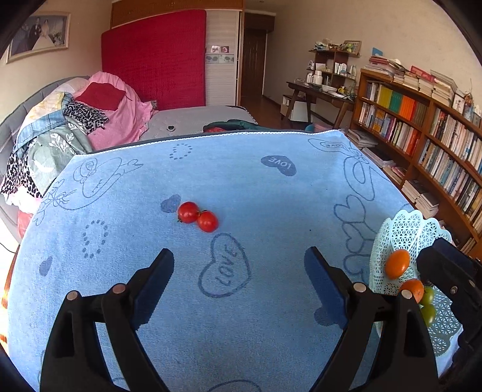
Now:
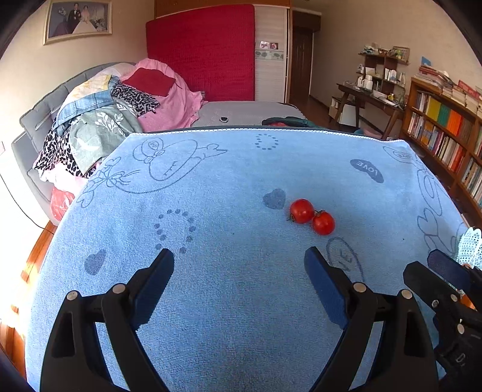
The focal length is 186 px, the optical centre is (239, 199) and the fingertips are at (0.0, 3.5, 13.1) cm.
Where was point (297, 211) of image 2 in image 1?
[182, 213]
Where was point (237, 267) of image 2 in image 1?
[132, 262]
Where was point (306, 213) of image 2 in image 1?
[189, 214]
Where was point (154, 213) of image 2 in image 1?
[82, 225]
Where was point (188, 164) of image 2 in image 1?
[110, 181]
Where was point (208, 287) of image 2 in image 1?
[112, 278]
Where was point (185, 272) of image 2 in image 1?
[98, 268]
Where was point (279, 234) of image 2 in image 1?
[168, 234]
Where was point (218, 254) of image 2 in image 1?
[120, 253]
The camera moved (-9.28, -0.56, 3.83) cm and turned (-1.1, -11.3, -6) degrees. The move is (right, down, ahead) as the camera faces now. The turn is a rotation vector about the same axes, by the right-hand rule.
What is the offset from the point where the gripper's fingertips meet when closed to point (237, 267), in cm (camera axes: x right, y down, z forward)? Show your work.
Same point in image 1: (132, 262)
Lens distortion: too large to triangulate
Depth by eye ≈ 17.0 cm
Right of the camera ≈ -0.2 cm
Down from the camera ≈ 6.6 cm
From the fingertips = (right, down, depth) − fingertips = (-0.2, 6.6, 17.0) − (0.0, 3.5, 13.1) = (-0.2, 3.1, 3.9) cm
Between the fingers? no
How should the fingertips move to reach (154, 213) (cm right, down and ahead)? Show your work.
Same point in image 1: (82, 225)
Lens distortion: too large to triangulate
Depth by eye ≈ 21.5 cm
Right of the camera ≈ -10.7 cm
Down from the camera ≈ 1.8 cm
From the fingertips = (right, down, depth) − fingertips = (-10.7, 1.8, 21.5) − (0.0, 3.5, 13.1) = (-10.7, -1.7, 8.4) cm
Between the fingers? no
